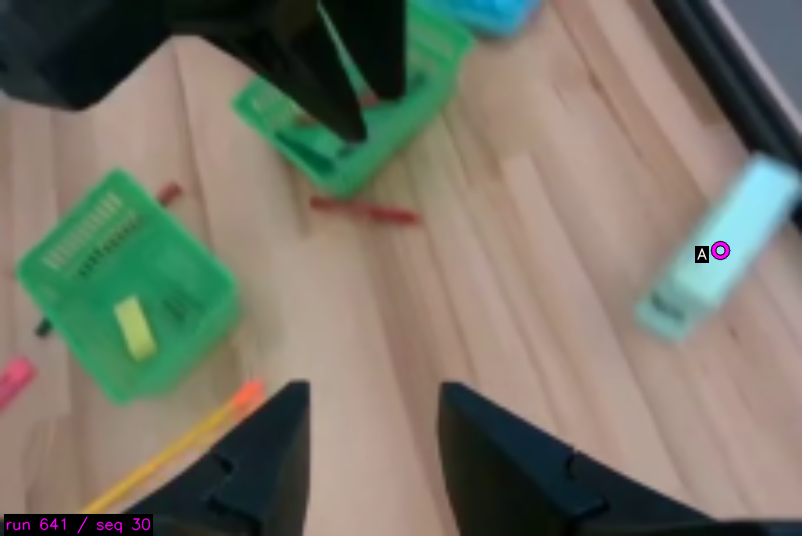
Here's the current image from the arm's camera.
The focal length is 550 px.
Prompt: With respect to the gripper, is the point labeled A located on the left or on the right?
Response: right

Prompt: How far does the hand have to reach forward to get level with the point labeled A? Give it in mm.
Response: 207

